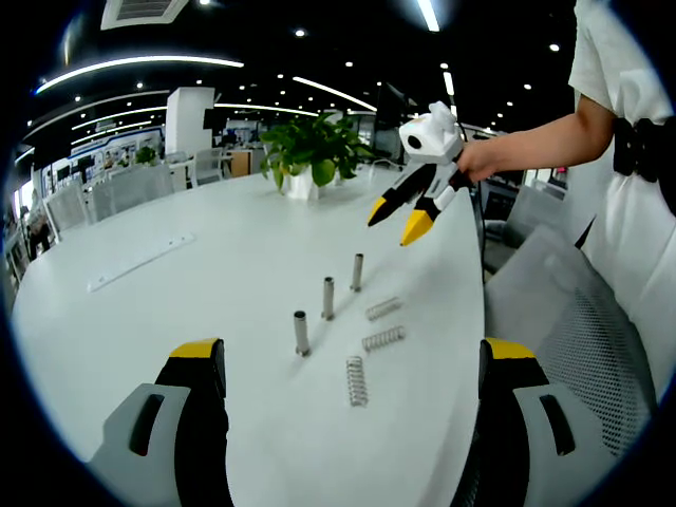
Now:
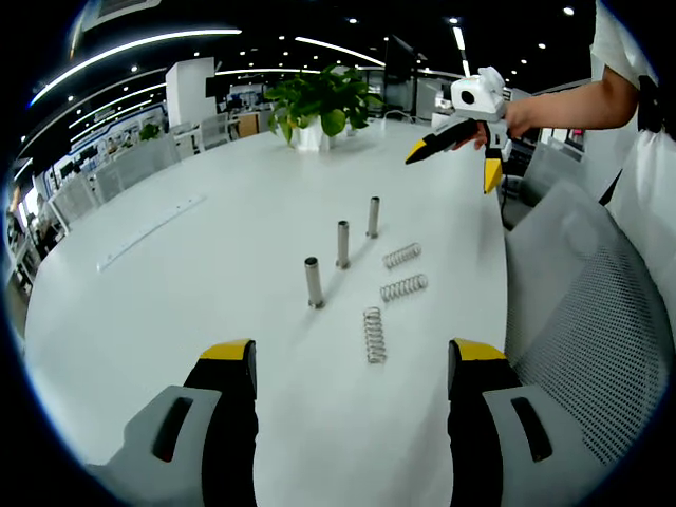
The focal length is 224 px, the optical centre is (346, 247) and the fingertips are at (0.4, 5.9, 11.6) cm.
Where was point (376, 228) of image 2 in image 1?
[359, 283]
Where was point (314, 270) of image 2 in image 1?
[302, 323]
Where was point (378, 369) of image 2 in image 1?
[359, 411]
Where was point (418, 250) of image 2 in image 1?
[399, 304]
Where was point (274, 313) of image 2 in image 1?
[262, 356]
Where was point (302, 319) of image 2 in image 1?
[289, 365]
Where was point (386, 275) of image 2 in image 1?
[368, 326]
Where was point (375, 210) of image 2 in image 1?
[359, 266]
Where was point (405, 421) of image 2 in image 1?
[384, 458]
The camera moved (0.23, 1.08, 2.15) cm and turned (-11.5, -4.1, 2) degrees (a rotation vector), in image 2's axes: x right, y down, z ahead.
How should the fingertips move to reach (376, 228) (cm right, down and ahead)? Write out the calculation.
Same point in image 1: (359, 283)
Lens distortion: small
Without the rotation = (359, 283) rotated by (11.5, 4.1, -2) degrees = (375, 237)
Disparity in y = 237 − 228 = 9 px, too small to triangulate
Depth ≈ 30.2 cm
Right of the camera = (x − centre x) × depth / focal length = (376 − 346) × 30.2 / 224 = 4.0 cm
Down from the camera = (y − centre y) × depth / focal length = (228 − 247) × 30.2 / 224 = -2.6 cm
Offset = (right, down, depth) − fingertips = (4.0, -2.6, 30.2) − (0.4, 5.9, 11.6) = (3.6, -8.5, 18.6) cm
Would closing now pinch that exact spot? no
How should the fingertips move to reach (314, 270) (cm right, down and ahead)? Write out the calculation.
Same point in image 1: (302, 323)
Lens distortion: small
Without the rotation = (302, 323) rotated by (11.5, 4.1, -2) degrees = (322, 276)
Disparity in x = 322 − 314 = 8 px, too small to triangulate
Depth ≈ 18.3 cm
Right of the camera = (x − centre x) × depth / focal length = (314 − 346) × 18.3 / 224 = -2.6 cm
Down from the camera = (y − centre y) × depth / focal length = (270 − 247) × 18.3 / 224 = 1.9 cm
Offset = (right, down, depth) − fingertips = (-2.6, 1.9, 18.3) − (0.4, 5.9, 11.6) = (-3.0, -4.0, 6.7) cm
Would closing now pinch that exact spot? no
